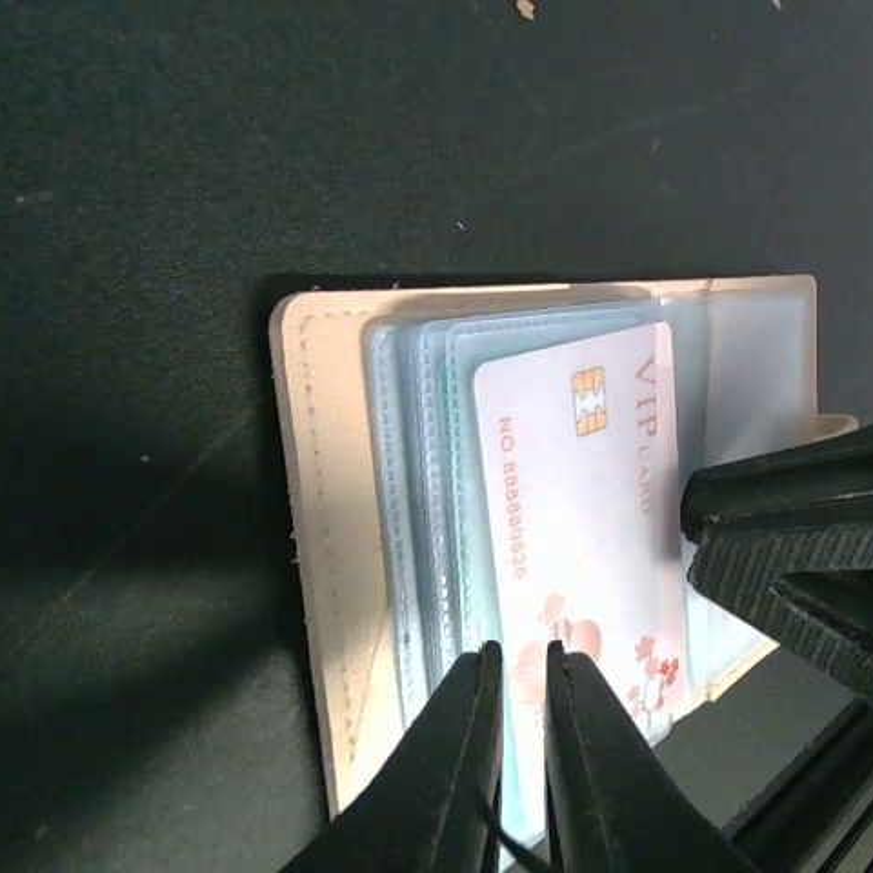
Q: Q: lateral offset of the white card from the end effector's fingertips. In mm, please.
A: right by 9mm
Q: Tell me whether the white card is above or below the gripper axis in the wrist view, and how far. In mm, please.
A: up by 20mm
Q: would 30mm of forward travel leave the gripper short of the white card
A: yes
